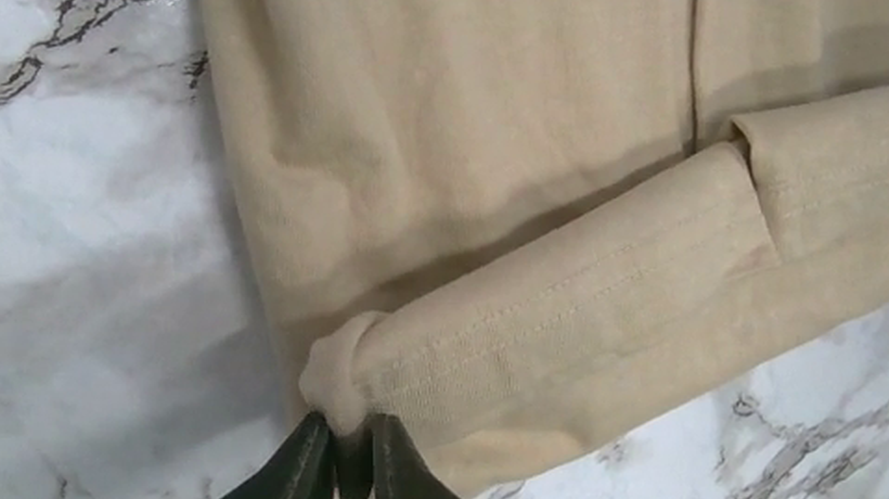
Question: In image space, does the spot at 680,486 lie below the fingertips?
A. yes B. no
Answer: A

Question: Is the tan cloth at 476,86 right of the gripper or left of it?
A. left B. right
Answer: B

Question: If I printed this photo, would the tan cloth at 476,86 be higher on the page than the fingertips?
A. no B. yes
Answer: B

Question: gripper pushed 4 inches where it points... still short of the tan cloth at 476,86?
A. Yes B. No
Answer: B

